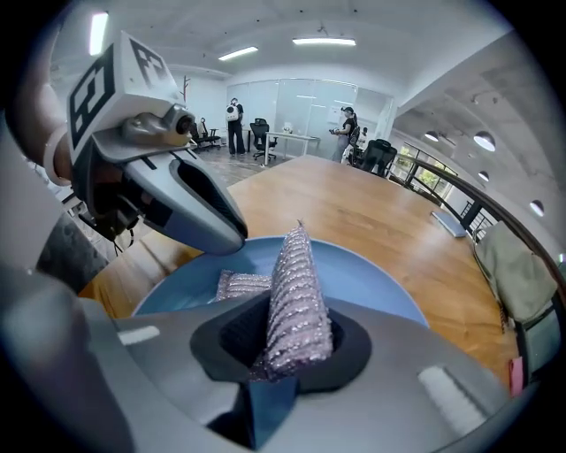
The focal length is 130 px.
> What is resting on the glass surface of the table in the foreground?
The table in the foreground has a wooden surface rather than a glass one, and a round blue dish rests on it.
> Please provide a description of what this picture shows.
A gripper holds a shiny, ridged, pinkish-silver item above a round blue dish on a wooden table, with a second gripper device to the left and people and office chairs in the bright room behind.
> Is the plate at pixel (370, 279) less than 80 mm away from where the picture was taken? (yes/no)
No.
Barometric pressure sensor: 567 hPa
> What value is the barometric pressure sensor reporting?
It reports 567 hPa.
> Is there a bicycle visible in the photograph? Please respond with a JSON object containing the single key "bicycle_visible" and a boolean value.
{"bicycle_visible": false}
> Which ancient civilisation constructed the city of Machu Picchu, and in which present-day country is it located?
Machu Picchu was constructed by the Inca civilisation in what is now Peru.
